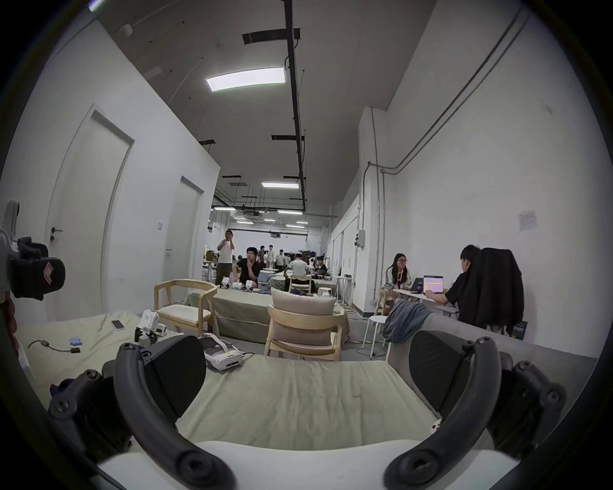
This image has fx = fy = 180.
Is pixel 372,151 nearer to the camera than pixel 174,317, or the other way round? Pixel 174,317.
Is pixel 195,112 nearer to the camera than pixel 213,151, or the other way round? Pixel 195,112.
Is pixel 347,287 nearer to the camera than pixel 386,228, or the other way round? Pixel 386,228.
